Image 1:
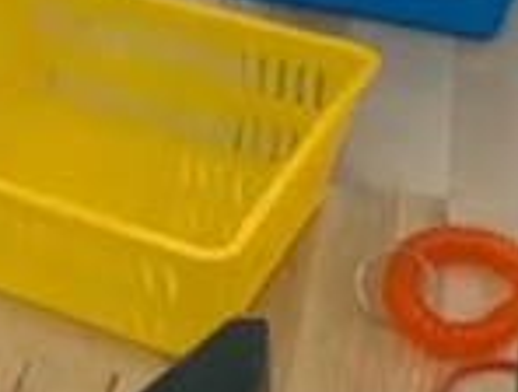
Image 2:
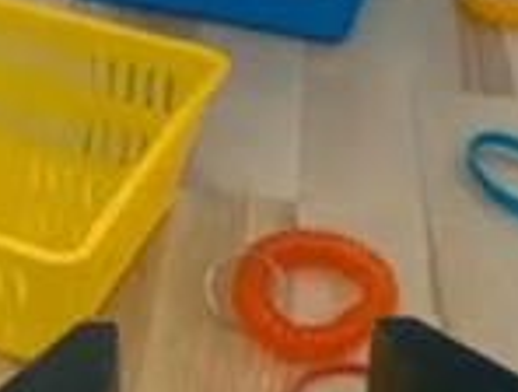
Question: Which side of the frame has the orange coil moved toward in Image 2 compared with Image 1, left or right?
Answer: Left

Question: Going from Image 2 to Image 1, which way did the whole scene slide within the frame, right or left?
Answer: Right

